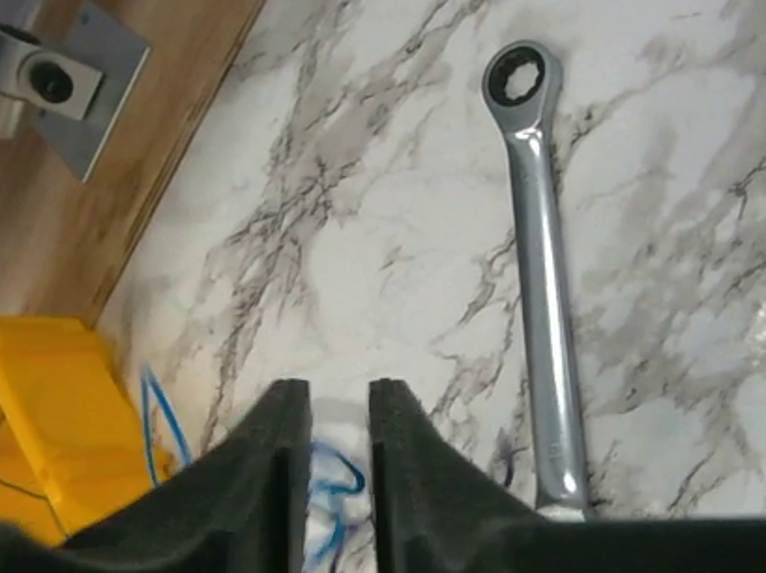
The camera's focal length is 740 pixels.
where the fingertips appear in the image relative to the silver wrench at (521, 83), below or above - below
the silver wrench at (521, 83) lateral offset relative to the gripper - 7.2 cm to the right
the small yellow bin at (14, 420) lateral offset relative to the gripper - 17.1 cm to the left
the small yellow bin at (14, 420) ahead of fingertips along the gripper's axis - 11.1 cm
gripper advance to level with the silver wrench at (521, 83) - 19.2 cm
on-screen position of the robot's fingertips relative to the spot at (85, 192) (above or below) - below
